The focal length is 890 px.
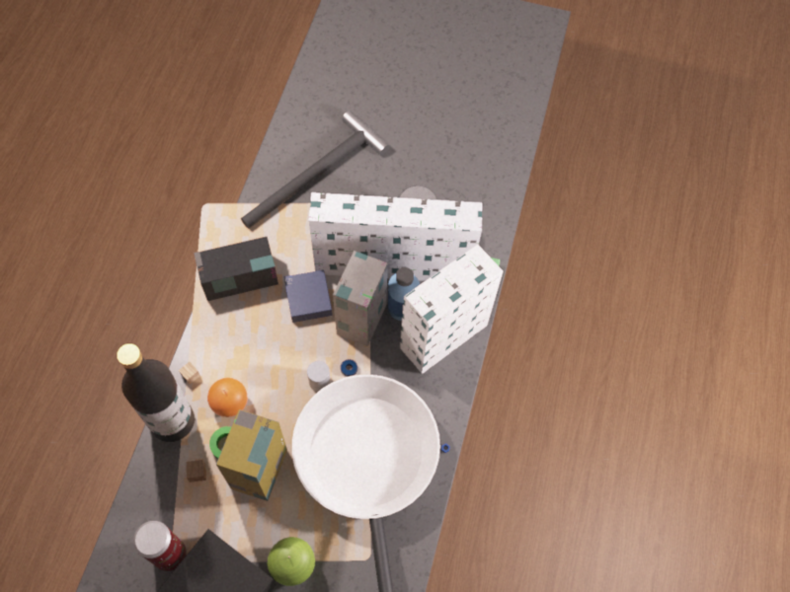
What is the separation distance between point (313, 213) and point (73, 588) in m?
1.10

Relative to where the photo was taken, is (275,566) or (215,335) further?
(215,335)

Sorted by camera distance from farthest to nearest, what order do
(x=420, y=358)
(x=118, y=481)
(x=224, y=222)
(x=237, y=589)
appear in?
1. (x=118, y=481)
2. (x=224, y=222)
3. (x=420, y=358)
4. (x=237, y=589)

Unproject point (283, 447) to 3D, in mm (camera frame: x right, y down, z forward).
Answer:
(-180, 246, 1450)

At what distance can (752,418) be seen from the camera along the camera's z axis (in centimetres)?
218.5

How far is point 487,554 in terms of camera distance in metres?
2.03

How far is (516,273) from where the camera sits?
234.1 cm

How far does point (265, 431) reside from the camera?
1.34 metres

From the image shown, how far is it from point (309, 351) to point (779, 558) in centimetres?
124.1

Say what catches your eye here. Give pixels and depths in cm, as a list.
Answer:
- cube (189, 372): 151.9 cm
- box (236, 268): 155.2 cm

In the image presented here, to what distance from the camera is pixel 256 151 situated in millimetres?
2486

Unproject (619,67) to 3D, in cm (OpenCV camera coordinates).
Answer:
(66.5, -67.7, 264.5)

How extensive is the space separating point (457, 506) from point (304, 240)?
78.9cm

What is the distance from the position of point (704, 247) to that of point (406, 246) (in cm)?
119.1

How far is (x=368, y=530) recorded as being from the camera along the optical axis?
1436 millimetres

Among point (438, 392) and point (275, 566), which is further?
point (438, 392)

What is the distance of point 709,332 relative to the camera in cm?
228.3

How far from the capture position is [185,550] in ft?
4.60
